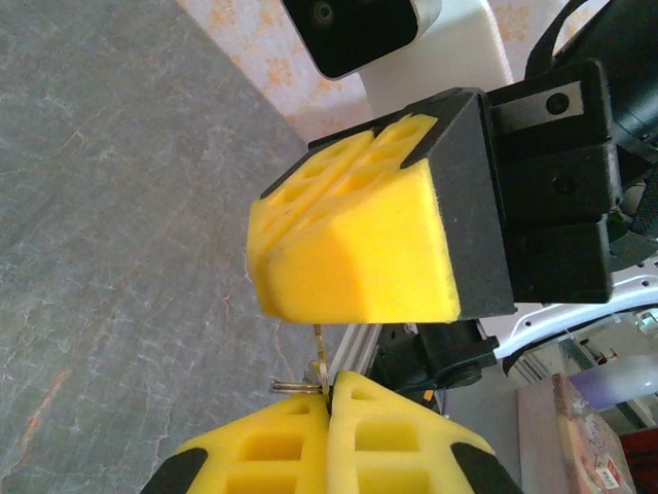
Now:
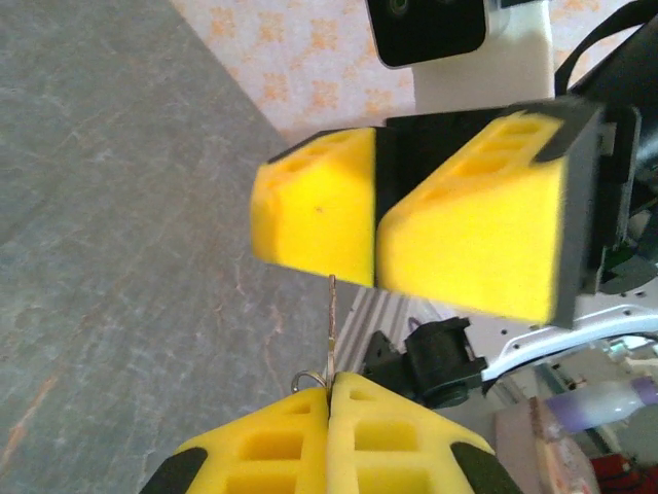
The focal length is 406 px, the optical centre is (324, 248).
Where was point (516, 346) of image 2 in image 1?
[528, 323]
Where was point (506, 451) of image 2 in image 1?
[528, 429]
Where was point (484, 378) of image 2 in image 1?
[497, 356]
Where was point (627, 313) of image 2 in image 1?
[645, 284]
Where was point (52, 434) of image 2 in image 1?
[68, 423]
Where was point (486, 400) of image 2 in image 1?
[508, 377]
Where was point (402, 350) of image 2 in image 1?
[415, 331]
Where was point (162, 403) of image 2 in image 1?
[173, 391]
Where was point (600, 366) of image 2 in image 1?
[632, 340]
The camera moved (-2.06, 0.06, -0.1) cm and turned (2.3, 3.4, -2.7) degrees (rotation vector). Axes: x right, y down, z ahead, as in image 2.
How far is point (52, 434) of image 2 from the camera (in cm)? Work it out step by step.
Same point in image 1: (68, 423)
Lens distortion: small
Without the rotation = (68, 423) rotated by (-2.3, -3.4, 2.7) degrees = (19, 437)
Disparity in x = 19 - 52 = -33 px
Pixels from centre = 19 - 324 = -305 px
Depth = (focal length · move right - pixels from centre · move ahead) / disparity = (406 · (-2.06) - (-305) · (-0.1)) / (-33) = (-836.36 - 30.5) / (-33) = -866.86 / (-33) = 26.3 cm
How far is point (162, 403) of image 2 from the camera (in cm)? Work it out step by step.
Same point in image 1: (173, 391)
Lens distortion: small
Without the rotation = (173, 391) rotated by (-2.3, -3.4, 2.7) degrees = (135, 405)
Disparity in x = 135 - 162 = -27 px
Pixels from centre = 135 - 324 = -189 px
Depth = (focal length · move right - pixels from centre · move ahead) / disparity = (406 · (-2.06) - (-189) · (-0.1)) / (-27) = (-836.36 - 18.9) / (-27) = -855.26 / (-27) = 31.7 cm
